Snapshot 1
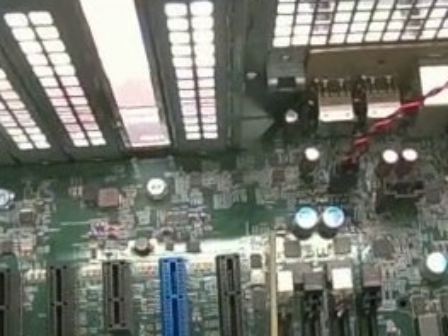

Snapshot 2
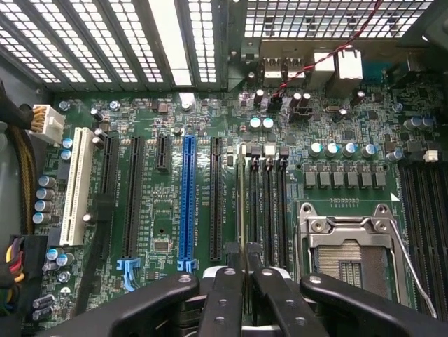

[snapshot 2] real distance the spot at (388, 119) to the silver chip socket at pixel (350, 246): 10.8cm
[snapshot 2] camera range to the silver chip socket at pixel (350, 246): 19.6cm
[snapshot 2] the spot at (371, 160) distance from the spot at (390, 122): 3.7cm
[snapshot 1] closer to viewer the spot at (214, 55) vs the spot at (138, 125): the spot at (214, 55)
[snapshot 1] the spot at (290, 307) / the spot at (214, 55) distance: 9.2cm
